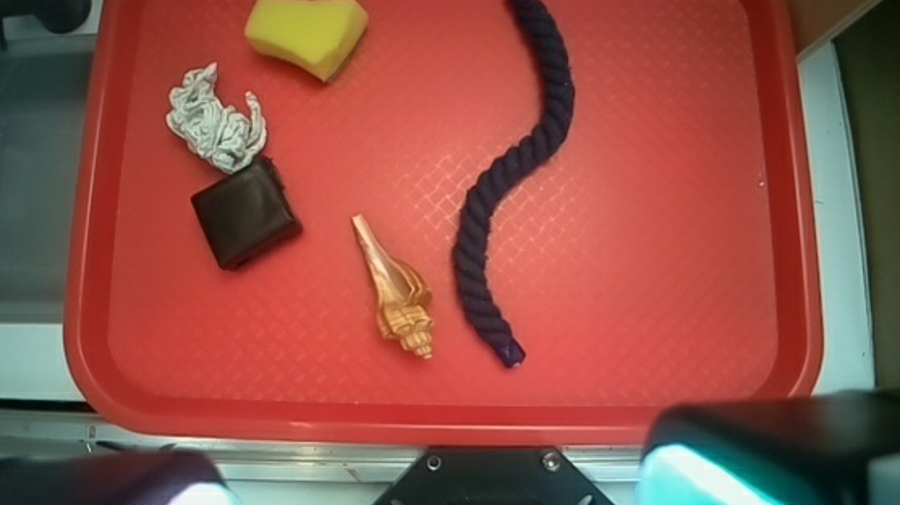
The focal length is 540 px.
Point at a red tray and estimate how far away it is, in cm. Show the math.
Position in the image: (439, 392)
Endpoints: (78, 178), (808, 185)
Span in the image = √((808 − 78)² + (185 − 178)²) = 730 px
True span ≈ 41.4 cm
Distance from the camera = focal length × true span / span in the image = 540 × 41.4 / 730 = 30.6 cm
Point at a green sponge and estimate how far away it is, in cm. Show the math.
Position in the image: (306, 34)
Endpoints: (256, 3), (355, 47)
Span in the image = √((355 − 256)² + (47 − 3)²) = 108 px
True span ≈ 5.8 cm
Distance from the camera = focal length × true span / span in the image = 540 × 5.8 / 108 = 29.0 cm
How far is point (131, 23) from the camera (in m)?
0.312
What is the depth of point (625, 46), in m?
0.311
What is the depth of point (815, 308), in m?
0.287
